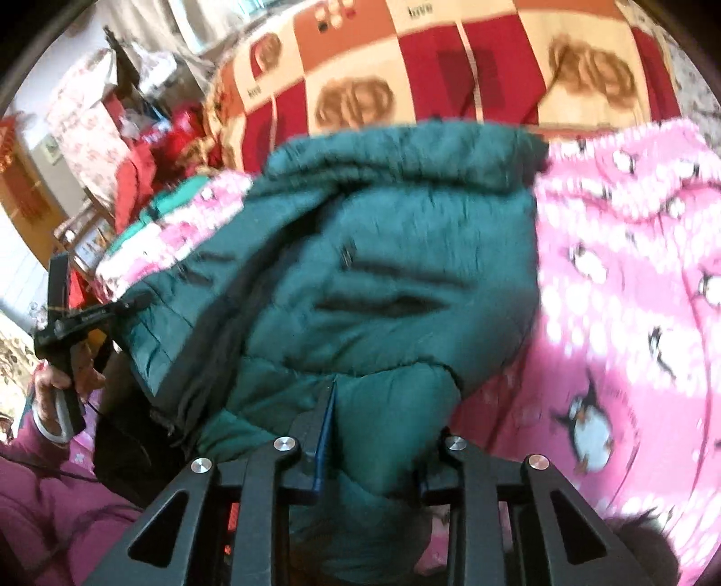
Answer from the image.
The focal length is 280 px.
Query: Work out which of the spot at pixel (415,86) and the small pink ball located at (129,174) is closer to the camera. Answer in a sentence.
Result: No small pink ball in view, so I can't say.
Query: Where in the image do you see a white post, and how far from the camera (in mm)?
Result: I don't see any white post in this image.
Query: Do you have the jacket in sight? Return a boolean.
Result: True
